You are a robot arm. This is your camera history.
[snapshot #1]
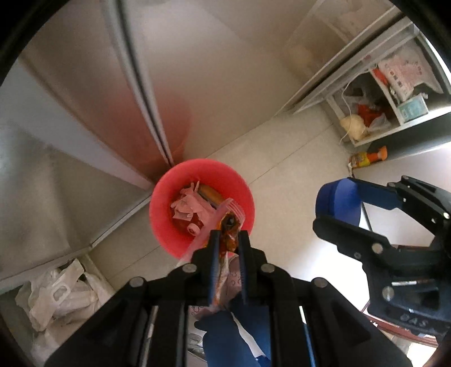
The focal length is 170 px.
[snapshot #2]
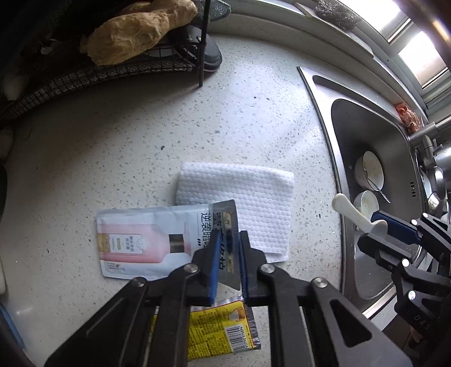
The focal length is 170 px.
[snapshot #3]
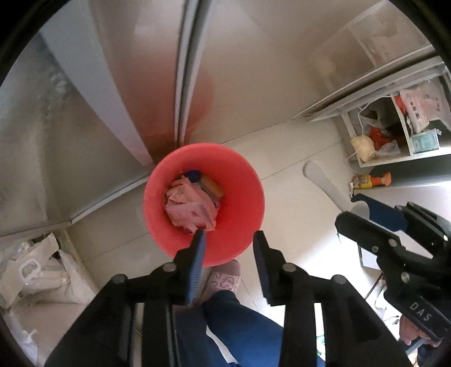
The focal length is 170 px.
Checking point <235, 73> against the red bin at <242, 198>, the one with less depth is point <235, 73>.
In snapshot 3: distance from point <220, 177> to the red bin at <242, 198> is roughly 88 millimetres
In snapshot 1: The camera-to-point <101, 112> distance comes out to 86 millimetres.
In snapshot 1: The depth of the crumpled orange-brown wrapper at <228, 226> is 135 millimetres.
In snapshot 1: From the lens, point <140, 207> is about 434 millimetres away.
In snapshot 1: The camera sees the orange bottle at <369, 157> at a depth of 610 millimetres.
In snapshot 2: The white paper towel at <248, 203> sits 128 millimetres from the camera.
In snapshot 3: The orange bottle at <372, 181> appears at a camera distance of 614 millimetres.
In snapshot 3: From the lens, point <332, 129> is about 688 millimetres away.
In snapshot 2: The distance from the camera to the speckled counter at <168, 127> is 141 millimetres.
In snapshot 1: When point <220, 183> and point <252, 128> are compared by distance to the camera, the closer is point <220, 183>.
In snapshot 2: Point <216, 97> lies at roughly 157 millimetres from the camera.
